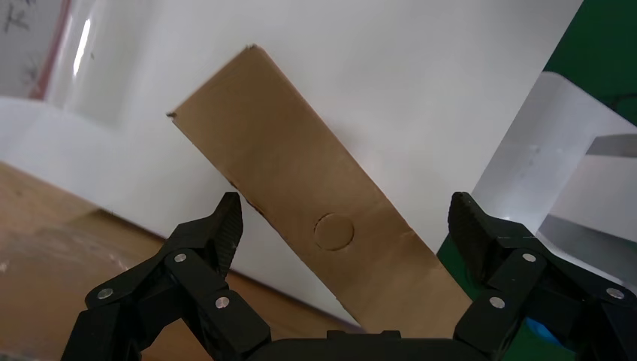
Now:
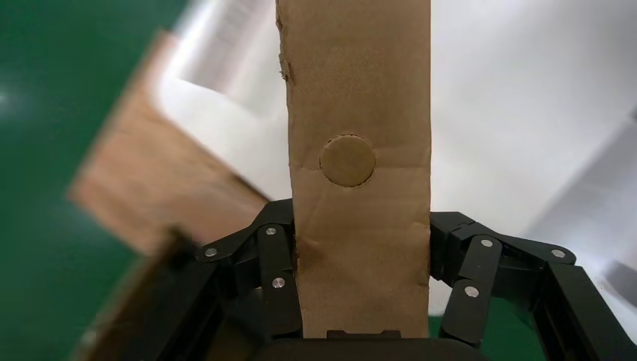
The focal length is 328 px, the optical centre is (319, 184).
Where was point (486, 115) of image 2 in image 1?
[386, 87]
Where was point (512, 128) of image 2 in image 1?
[419, 98]
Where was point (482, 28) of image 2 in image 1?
out of view
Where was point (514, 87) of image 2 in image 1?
[412, 49]
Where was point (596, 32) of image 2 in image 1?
out of view
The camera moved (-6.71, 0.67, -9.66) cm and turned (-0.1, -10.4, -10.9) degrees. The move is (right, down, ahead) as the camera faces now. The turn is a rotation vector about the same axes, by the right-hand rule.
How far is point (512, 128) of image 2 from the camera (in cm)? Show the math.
In image 1: (419, 98)
Lens distortion: small
Corrected for the turn = (419, 98) rotated by (0.1, 10.4, 10.9) degrees = (505, 118)
Disparity in y = 118 - 128 = -10 px
Pixels from centre = 118 - 184 = -66 px
Depth = (focal length × move down - pixels from centre × move ahead) / disparity = (328 × 0.67 - (-66) × (-9.66)) / (-10) = (219.76 - 637.56) / (-10) = -417.8 / (-10) = 41.8 cm
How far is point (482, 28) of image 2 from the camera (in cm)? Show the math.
In image 1: out of view, so can't triangulate
Estimated depth ≈ 42.0 cm
